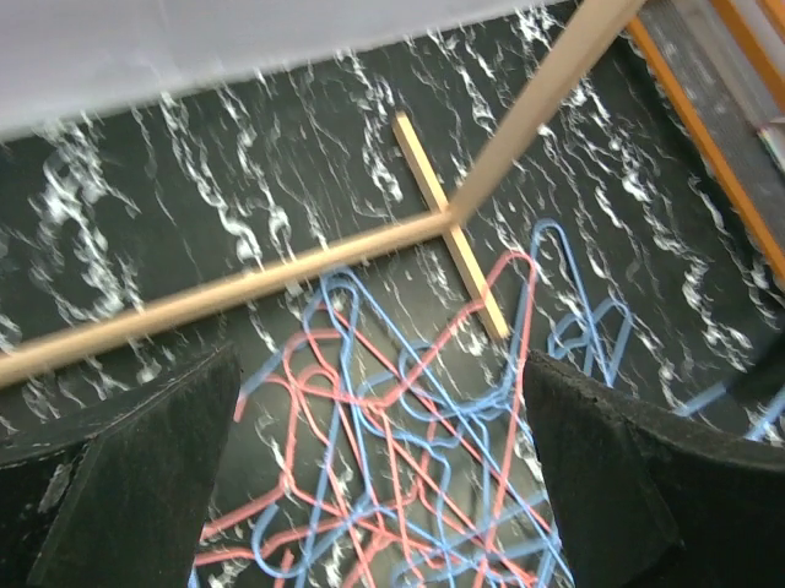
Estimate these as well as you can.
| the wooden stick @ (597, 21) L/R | right |
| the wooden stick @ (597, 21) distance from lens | 26.2 centimeters |
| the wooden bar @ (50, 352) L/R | left |
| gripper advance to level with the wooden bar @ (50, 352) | 14.3 centimeters |
